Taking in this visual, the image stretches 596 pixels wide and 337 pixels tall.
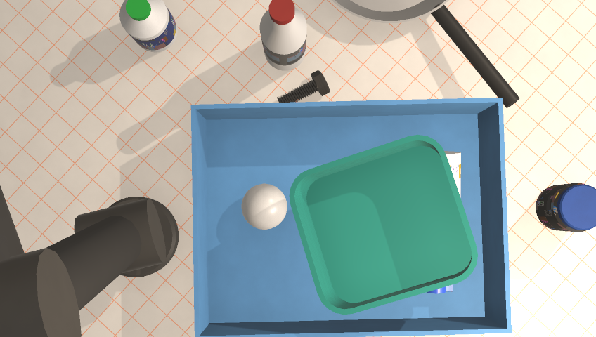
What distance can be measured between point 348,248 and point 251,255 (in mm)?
164

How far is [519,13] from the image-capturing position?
3.737ft

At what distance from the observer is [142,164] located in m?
1.127

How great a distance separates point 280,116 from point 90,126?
27.5cm

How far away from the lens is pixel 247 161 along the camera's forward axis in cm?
112.4

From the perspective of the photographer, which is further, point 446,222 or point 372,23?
point 372,23

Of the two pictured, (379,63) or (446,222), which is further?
(379,63)

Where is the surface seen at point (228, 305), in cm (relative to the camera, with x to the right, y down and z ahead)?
(-9.8, 19.3, 111.2)

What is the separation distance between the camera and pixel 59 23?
1.138m

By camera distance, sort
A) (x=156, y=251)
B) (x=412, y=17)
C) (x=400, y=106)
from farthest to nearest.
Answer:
(x=412, y=17), (x=400, y=106), (x=156, y=251)

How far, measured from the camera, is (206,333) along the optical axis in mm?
1017

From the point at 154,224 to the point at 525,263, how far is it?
52.3cm

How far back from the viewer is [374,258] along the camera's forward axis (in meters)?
1.014

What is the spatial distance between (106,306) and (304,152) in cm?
35.5

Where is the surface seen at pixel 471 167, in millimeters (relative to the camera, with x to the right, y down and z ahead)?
(247, -2, 1123)

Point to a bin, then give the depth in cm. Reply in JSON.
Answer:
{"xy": [383, 225], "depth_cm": 101.4}

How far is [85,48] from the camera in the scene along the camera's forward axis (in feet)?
3.727

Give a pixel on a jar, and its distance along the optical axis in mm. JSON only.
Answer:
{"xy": [567, 207], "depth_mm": 1020}

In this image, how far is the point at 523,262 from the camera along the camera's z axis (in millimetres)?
1119
